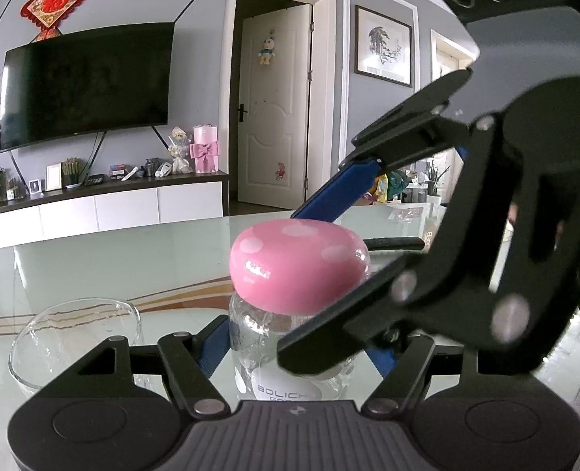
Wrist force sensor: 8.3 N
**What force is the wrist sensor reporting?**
8.3 N

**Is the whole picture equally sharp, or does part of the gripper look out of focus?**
The part of the gripper closest to the camera on the right is blurry, while much of the rest is fairly clear.

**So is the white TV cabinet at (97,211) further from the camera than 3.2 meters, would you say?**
no

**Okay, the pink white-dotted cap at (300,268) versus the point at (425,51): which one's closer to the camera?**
the pink white-dotted cap at (300,268)

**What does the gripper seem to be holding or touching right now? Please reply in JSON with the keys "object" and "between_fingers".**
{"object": "clear container with a pink, white-spotted top", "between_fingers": true}

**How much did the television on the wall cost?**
Can't tell from the photo.

